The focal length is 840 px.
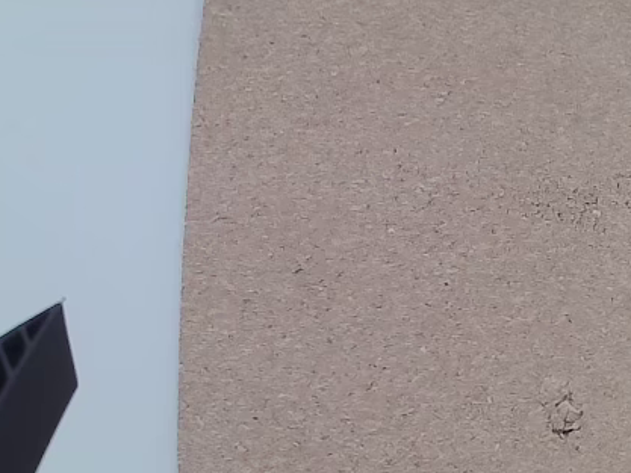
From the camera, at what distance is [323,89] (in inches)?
10.96

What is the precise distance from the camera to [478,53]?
11.18 inches

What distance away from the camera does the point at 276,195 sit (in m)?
0.268

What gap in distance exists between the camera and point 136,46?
0.283 meters

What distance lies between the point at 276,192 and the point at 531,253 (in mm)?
85

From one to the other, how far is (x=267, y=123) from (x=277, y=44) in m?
0.030

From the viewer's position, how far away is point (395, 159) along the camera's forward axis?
272 millimetres

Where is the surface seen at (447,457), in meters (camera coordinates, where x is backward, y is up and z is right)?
(-0.246, -0.068, 0.040)

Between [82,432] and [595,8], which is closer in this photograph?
[82,432]

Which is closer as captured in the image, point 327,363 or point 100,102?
point 327,363

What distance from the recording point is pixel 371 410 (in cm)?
25.0

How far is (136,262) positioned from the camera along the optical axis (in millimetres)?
263

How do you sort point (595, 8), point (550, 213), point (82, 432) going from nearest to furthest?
point (82, 432), point (550, 213), point (595, 8)

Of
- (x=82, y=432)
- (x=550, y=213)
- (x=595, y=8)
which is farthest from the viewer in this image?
(x=595, y=8)

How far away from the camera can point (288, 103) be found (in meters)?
0.277

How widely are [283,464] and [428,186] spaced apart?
3.95 inches

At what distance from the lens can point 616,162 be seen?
0.900 feet

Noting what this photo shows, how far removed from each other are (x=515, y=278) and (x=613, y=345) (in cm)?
4.0

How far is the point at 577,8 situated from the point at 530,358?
13.4 centimetres

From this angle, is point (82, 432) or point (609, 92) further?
point (609, 92)

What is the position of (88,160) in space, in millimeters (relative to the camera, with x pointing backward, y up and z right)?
(-271, 26, -77)

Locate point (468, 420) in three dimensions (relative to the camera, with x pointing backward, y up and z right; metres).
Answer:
(-0.249, -0.057, 0.047)
